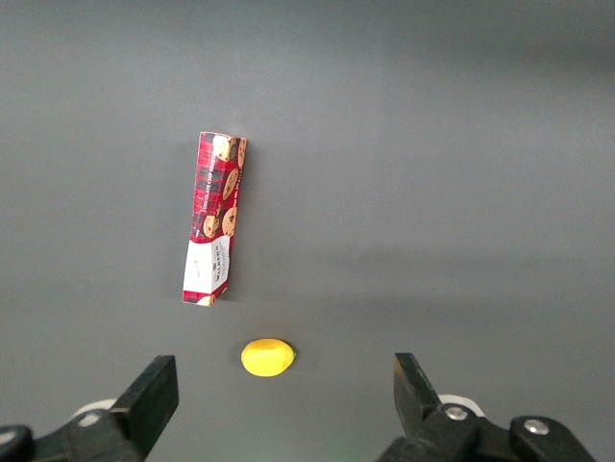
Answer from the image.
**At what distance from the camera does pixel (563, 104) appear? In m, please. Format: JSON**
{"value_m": 0.538}

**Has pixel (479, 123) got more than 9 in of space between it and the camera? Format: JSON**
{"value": true}

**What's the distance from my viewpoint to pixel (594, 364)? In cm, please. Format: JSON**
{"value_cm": 62.5}

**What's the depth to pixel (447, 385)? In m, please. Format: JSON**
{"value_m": 0.657}

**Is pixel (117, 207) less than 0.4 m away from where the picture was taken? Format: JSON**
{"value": false}

